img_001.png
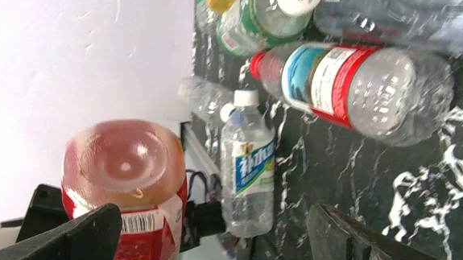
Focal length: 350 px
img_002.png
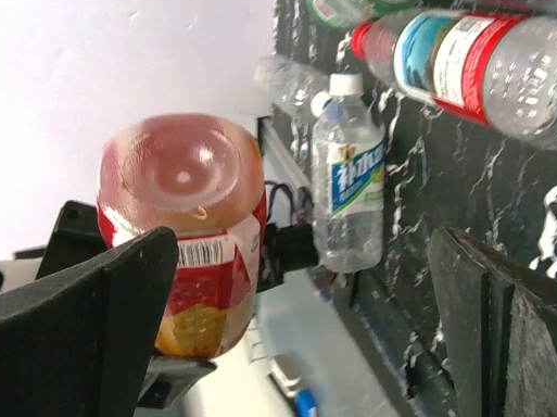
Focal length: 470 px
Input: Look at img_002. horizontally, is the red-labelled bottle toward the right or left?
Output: left
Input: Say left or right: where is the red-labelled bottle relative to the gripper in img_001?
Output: left
